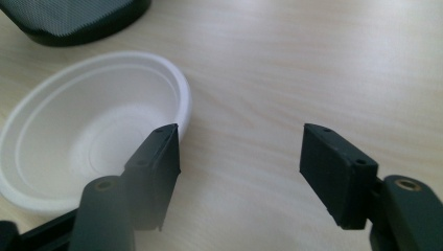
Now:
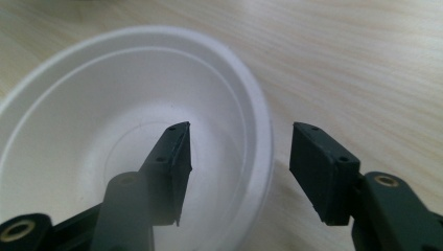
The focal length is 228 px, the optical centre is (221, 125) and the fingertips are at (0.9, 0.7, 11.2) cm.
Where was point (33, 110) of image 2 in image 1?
[31, 121]
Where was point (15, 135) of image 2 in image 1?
[20, 141]
